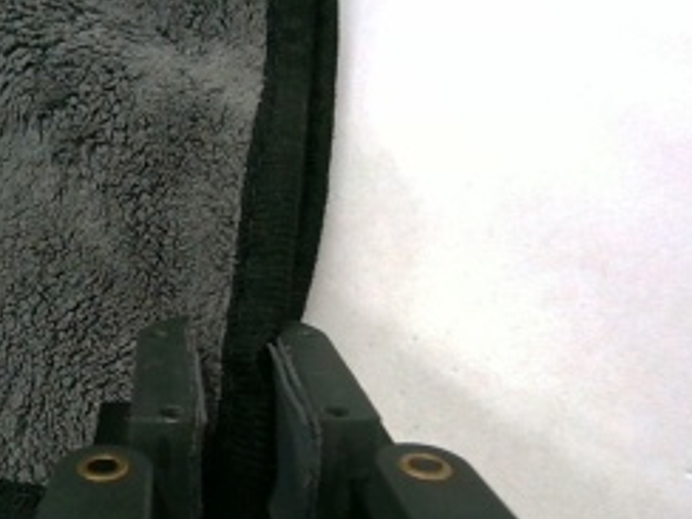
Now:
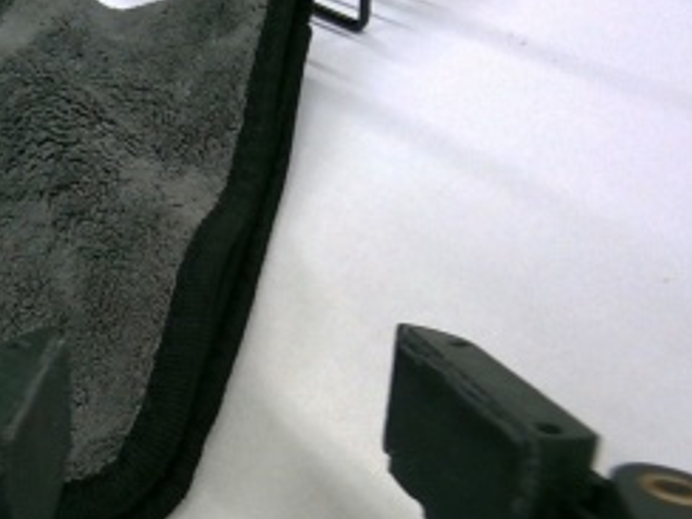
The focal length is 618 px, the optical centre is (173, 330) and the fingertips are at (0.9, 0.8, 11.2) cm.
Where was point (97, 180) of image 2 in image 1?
[101, 85]
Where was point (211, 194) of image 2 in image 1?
[251, 70]
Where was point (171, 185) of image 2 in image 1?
[198, 68]
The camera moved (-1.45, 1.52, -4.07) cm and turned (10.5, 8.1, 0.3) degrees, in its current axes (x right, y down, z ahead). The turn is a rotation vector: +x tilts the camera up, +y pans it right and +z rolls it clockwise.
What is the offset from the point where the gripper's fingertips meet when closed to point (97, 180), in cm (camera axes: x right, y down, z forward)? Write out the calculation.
In image 1: (101, 85)
Lens distortion: small
Corrected for the turn = (101, 85) rotated by (-10.5, -8.1, -0.3) degrees = (16, 205)
Parallax in x = 16 - 97 = -81 px
Pixels from centre = 16 - 173 = -157 px
Depth = (focal length * move right - pixels from centre * move ahead) / parallax = (618 * (-1.45) - (-157) * (-4.07)) / (-81) = (-896.1 - 638.99) / (-81) = -1535.09 / (-81) = 19.0 cm
Right of the camera = (x - centre x) * depth / focal length = (97 - 173) * 19.0 / 618 = -2.3 cm
Down from the camera = (y - centre y) * depth / focal length = (180 - 330) * 19.0 / 618 = -4.6 cm
From the fingertips = (right, down, depth) - fingertips = (-2.3, -4.6, 19.0) - (0.9, 0.8, 11.2) = (-3.2, -5.4, 7.8) cm
Between the fingers? no
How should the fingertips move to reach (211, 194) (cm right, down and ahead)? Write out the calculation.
In image 1: (251, 70)
Lens distortion: small
Corrected for the turn = (251, 70) rotated by (-10.5, -8.1, -0.3) degrees = (160, 196)
Parallax in x = 160 - 211 = -51 px
Pixels from centre = 160 - 173 = -13 px
Depth = (focal length * move right - pixels from centre * move ahead) / parallax = (618 * (-1.45) - (-13) * (-4.07)) / (-51) = (-896.1 - 52.91) / (-51) = -949.01 / (-51) = 18.6 cm
Right of the camera = (x - centre x) * depth / focal length = (211 - 173) * 18.6 / 618 = 1.1 cm
Down from the camera = (y - centre y) * depth / focal length = (194 - 330) * 18.6 / 618 = -4.1 cm
From the fingertips = (right, down, depth) - fingertips = (1.1, -4.1, 18.6) - (0.9, 0.8, 11.2) = (0.2, -4.9, 7.4) cm
Between the fingers? no
